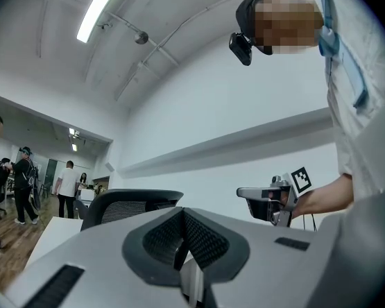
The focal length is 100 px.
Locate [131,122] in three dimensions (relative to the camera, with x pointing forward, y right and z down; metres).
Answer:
(1.918, -1.255, -0.673)

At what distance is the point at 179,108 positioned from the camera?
1036 mm

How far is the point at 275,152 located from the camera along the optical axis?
0.589m

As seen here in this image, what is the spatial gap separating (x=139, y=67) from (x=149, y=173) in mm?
1751

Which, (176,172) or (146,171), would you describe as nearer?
(176,172)

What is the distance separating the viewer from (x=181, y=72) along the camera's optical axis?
1.311 meters

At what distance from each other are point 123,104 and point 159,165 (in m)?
2.165

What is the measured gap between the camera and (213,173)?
0.790 meters

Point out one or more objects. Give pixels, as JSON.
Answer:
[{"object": "backrest", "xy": [130, 205]}]

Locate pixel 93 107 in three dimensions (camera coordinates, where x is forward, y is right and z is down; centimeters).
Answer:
(159.1, -209.0, -105.3)

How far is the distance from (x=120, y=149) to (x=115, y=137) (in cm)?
33.6

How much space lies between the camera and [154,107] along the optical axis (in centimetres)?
143.1

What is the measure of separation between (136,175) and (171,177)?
0.809 meters

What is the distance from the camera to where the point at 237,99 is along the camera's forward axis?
679mm

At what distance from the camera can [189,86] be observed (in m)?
1.063

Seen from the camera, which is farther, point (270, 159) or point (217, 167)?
point (217, 167)

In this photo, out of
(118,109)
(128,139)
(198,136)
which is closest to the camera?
(198,136)

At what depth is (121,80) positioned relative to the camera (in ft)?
5.663
